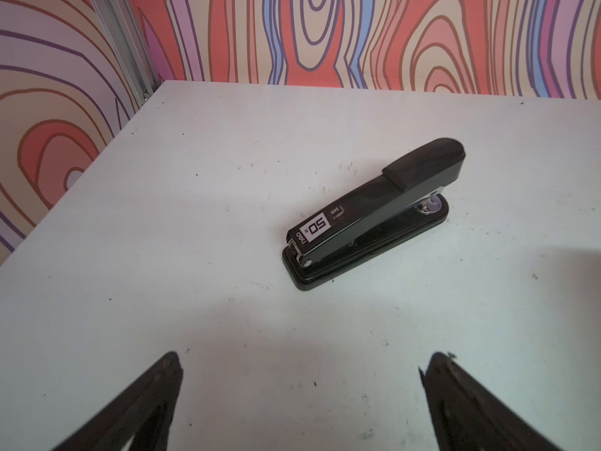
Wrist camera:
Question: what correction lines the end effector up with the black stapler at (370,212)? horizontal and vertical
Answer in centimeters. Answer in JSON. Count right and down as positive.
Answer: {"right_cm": 4.7, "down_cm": -1.6}

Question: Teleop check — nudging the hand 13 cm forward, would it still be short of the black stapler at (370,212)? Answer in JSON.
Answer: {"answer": false}

